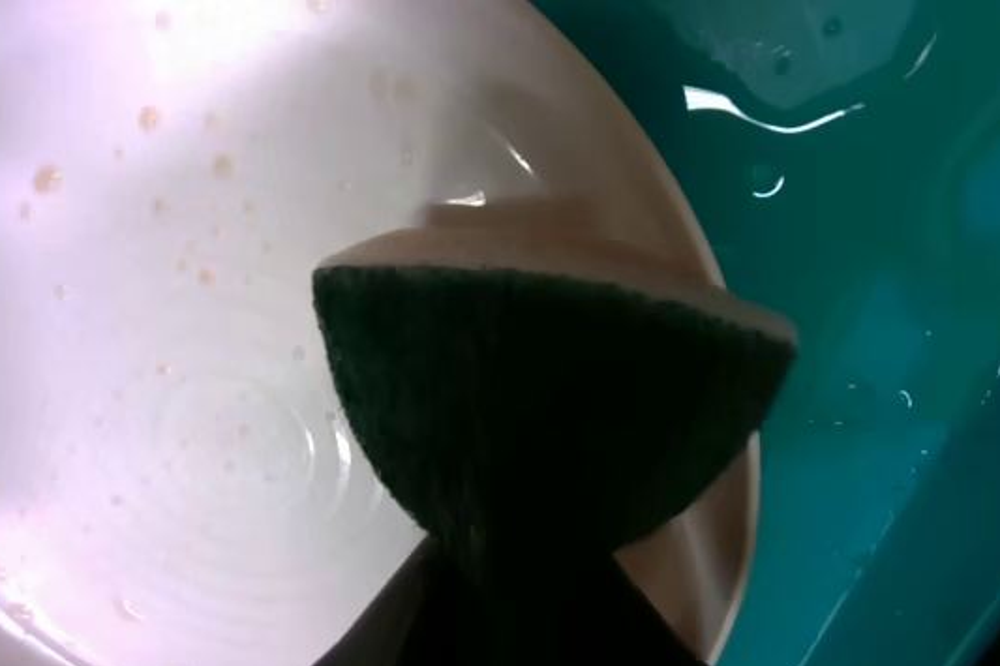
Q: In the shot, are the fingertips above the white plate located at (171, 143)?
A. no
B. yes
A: A
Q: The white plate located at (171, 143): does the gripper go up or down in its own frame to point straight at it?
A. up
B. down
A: A
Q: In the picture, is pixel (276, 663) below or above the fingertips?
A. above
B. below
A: B
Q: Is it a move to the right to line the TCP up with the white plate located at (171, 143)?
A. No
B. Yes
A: A
